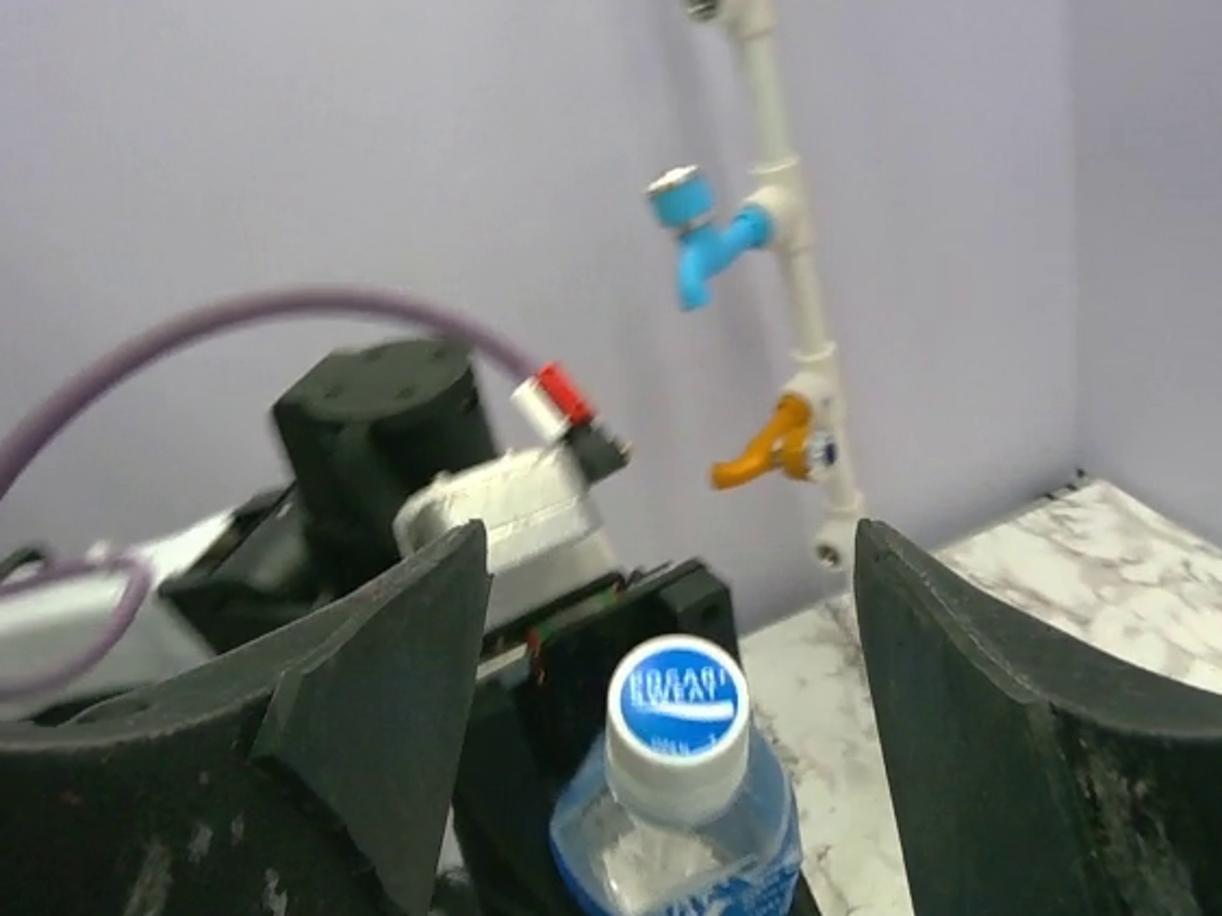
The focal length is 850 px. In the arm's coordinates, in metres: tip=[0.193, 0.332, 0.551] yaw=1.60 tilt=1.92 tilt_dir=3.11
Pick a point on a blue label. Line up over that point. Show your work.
Blue label: pixel (682, 697)
Where the gripper would land: (713, 713)
Gap right in the image ≈ -0.006 m
Gap up in the image ≈ 0.002 m
Image right, in the arm's axes = (cos(yaw), sin(yaw)) = (cos(1.60), sin(1.60)) = (-0.029, 1.000)
Image up, in the arm's axes = (-sin(yaw), cos(yaw)) = (-1.000, -0.029)
Move = gap right × image right + gap up × image up = -0.006 × (-0.029, 1.000) + 0.002 × (-1.000, -0.029) = (-0.002, -0.006) m
New position = tip + move = (0.193, 0.332) + (-0.002, -0.006) = (0.191, 0.326) m
Distance to move = √((-0.002)² + (-0.006)²) = 0.006 m
Already lined up (within 0.02 m)? 0.006 < 0.02, so yes
